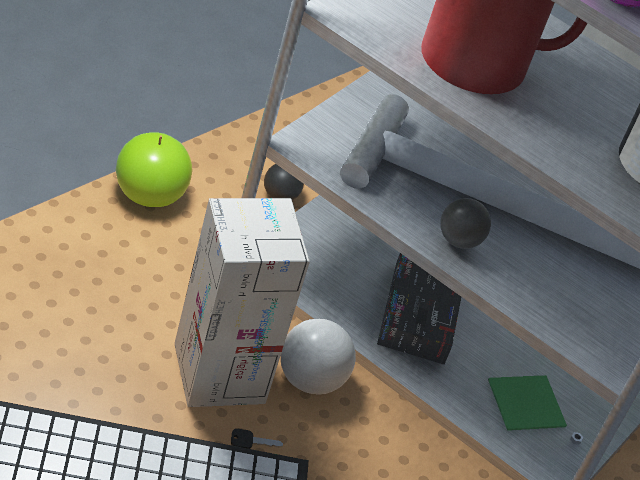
**Question:** Depth of the spot at 525,446 from the viewer?
**Answer:** 1.41 m

**Question:** Tell me how far it is between the hammer at 469,181 and the spot at 368,182.
**Answer:** 0.09 m

**Question:** From where this photo was taken, how far away is the spot at 95,167?
**Answer:** 2.66 m

**Question:** What's the camera's distance to the box at 240,301?
**Answer:** 1.29 m

**Question:** Guess how far the hammer at 469,181 is from the lens.
**Answer:** 1.39 m

